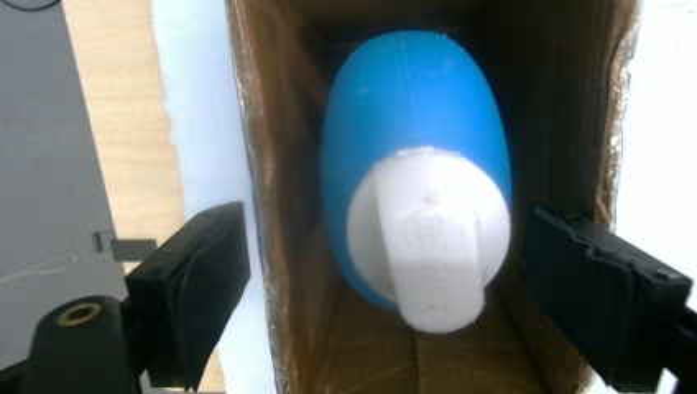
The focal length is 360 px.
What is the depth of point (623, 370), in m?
0.065
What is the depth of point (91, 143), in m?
1.002
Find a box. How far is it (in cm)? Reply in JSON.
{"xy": [548, 46], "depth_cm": 11.9}
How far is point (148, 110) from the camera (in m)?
0.291
